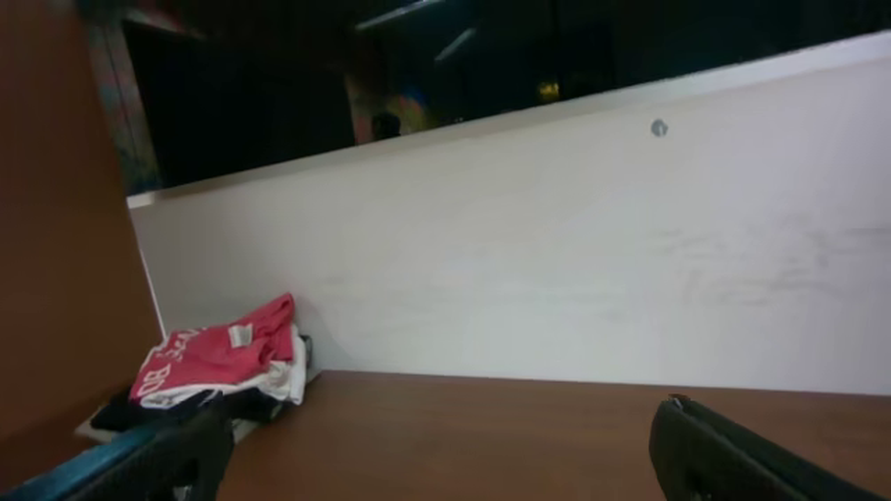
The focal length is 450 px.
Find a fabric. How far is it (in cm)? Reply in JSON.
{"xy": [233, 356], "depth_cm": 68.2}
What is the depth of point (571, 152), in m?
0.589
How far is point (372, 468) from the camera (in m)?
0.519
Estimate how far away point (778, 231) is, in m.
0.515
